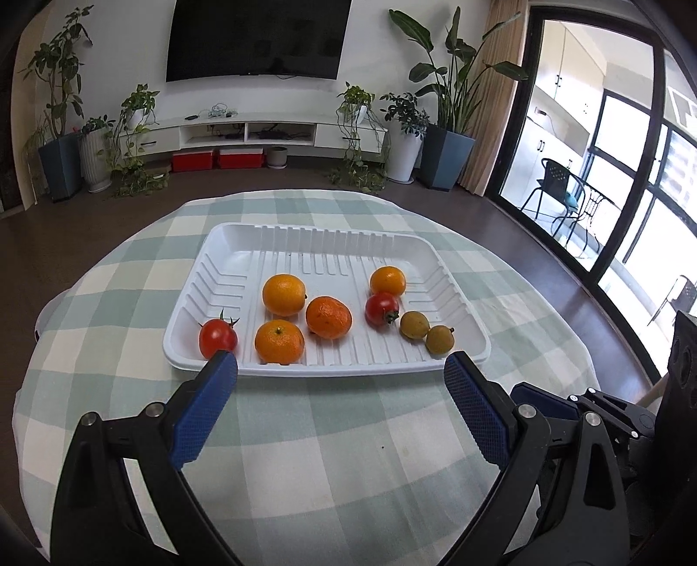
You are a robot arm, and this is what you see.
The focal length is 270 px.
Q: Kindly provide the distance between the spot at pixel (526, 163) and the white ribbed tray located at (304, 244).
[a] 474 centimeters [b] 308 centimeters
A: [b]
Q: What distance separates the spot at pixel (545, 223) from the camera?
[a] 415 centimeters [b] 225 centimeters [c] 766 centimeters [d] 122 centimeters
A: [b]
Q: Camera-wise, the white ribbed tray located at (304, 244) or the spot at pixel (335, 343), which is closer?
[a] the white ribbed tray located at (304, 244) [b] the spot at pixel (335, 343)
A: [b]
Q: Could you estimate how far the spot at pixel (457, 141) is from the camera?
[a] 188 centimeters [b] 93 centimeters
A: [a]
Q: From this vantage point, how far off is the spot at pixel (517, 170)?
[a] 158 centimeters [b] 109 centimeters [c] 228 centimeters
A: [c]
Q: Is the spot at pixel (155, 133) or the spot at pixel (526, 163) the nearer one?
[a] the spot at pixel (526, 163) [b] the spot at pixel (155, 133)
A: [b]
Q: Is the spot at pixel (540, 297) less than 10 centimeters away from where the picture was taken?
[a] No [b] Yes
A: [a]
